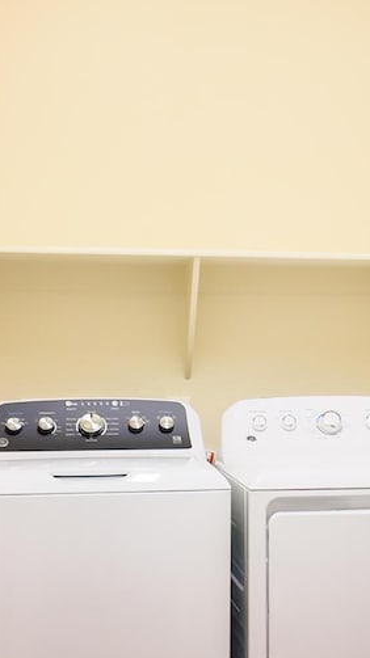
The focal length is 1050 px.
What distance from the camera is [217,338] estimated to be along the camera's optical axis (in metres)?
3.24

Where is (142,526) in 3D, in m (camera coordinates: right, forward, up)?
(-0.09, 2.40, -0.45)

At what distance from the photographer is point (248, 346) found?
3256mm

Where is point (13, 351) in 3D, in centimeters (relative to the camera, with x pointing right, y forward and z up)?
(-50, 317, -7)

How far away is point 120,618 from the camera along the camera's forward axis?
2.38m

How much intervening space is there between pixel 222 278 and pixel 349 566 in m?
1.11

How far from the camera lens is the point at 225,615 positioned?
2.42m

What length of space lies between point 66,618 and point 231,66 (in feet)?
5.81

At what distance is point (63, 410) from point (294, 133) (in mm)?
1189

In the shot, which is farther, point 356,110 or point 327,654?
point 356,110

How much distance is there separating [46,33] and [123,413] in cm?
122

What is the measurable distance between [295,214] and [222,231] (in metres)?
0.24

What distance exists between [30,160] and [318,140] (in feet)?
2.95

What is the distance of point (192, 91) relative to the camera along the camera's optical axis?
3254mm

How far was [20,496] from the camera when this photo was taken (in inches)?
93.3

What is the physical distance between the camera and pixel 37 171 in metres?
3.19

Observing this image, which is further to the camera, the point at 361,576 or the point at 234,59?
the point at 234,59

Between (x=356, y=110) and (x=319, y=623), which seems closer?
(x=319, y=623)

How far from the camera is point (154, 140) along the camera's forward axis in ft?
10.6

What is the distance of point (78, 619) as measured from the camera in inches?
93.3

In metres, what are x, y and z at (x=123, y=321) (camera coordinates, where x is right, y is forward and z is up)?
(-0.18, 3.21, 0.02)
